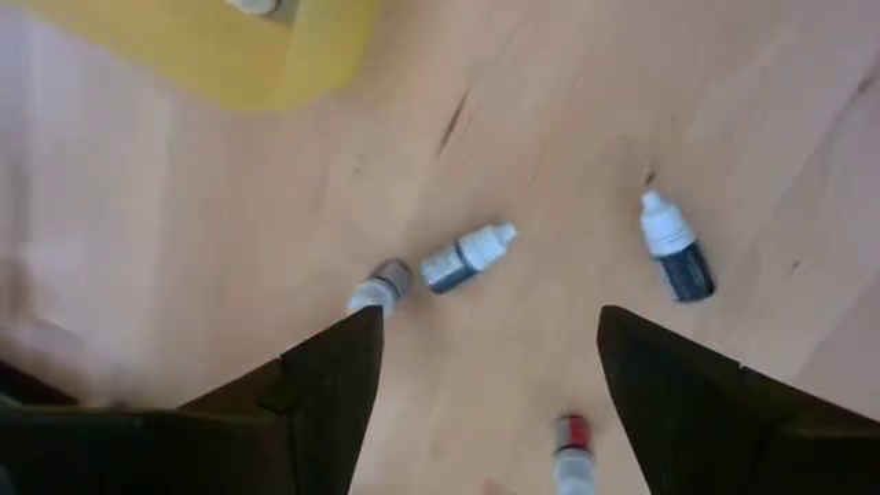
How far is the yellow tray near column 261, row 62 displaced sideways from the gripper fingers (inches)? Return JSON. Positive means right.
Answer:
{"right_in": -3.9}
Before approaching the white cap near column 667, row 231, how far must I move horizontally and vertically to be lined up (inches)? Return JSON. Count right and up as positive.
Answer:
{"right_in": 3.1, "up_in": 0.1}
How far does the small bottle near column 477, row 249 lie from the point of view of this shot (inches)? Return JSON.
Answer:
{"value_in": 7.8}
